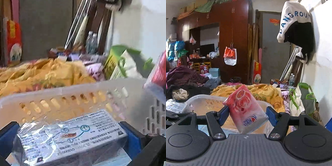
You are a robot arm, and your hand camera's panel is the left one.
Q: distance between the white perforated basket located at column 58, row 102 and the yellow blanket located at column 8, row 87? 30.7 in
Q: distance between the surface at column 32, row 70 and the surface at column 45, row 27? 58.8 in
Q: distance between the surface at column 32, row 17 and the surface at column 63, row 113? 92.1 in
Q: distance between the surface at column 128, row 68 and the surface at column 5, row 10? 79.4 in
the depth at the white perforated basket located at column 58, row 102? 11.5 in
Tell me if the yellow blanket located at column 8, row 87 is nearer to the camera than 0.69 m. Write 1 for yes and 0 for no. 0
